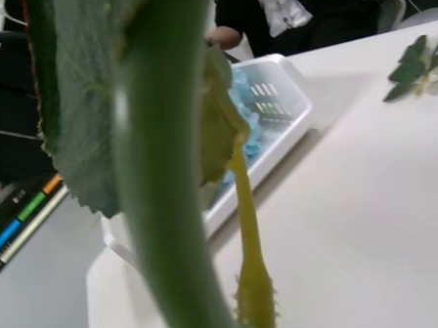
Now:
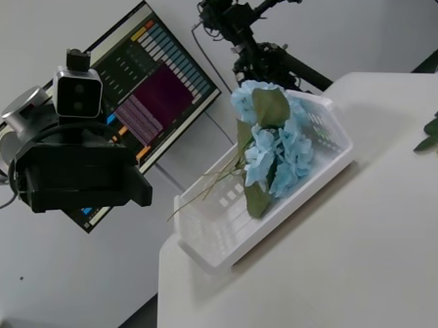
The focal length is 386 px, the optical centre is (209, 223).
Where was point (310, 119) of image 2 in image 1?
[253, 93]
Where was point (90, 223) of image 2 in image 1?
[1, 259]
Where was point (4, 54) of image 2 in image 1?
out of view
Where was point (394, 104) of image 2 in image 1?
[343, 69]
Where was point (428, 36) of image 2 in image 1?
hidden
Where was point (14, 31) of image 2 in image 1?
out of view
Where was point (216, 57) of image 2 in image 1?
hidden
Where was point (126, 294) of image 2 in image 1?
out of view
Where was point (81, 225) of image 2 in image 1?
out of view
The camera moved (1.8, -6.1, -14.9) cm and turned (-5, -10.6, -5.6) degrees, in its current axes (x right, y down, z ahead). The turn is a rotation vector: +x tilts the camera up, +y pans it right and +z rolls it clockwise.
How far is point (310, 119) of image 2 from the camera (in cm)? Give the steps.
In image 1: (253, 93)
Lens distortion: small
With the camera's turn undone = (253, 93) rotated by (5, 10.6, 5.6) degrees = (346, 57)
Shift in y = 57 − 119 = -62 px
Pixels from centre = 57 − 223 = -166 px
Depth = (focal length × move down − pixels from centre × move ahead) ÷ shift = (386 × (-6.1) − (-166) × (-14.9)) ÷ (-62) = (-2354.6 − 2473.4) ÷ (-62) = -4828 ÷ (-62) = 77.9 cm
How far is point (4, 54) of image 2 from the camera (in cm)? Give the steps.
In image 1: out of view, so can't triangulate
Depth ≈ 208.3 cm
